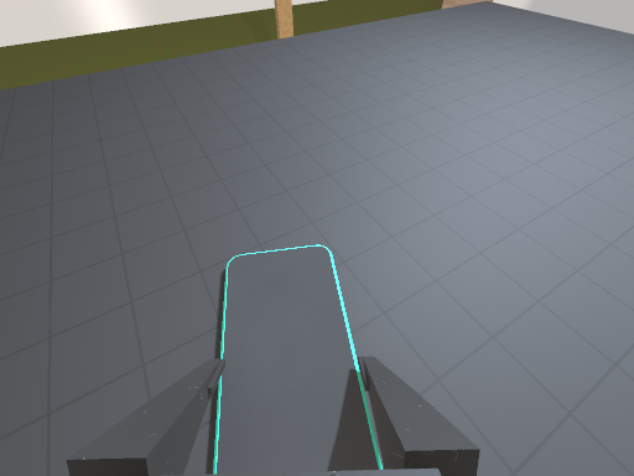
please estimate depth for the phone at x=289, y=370 about 6.1 inches
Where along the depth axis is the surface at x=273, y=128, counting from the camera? about 13.3 inches
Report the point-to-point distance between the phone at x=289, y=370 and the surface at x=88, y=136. about 14.2 inches
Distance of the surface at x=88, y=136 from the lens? about 12.9 inches
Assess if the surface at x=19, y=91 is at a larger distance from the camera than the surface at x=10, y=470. yes
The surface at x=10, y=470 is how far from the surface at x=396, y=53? about 25.3 inches
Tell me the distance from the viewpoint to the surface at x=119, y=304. about 7.5 inches
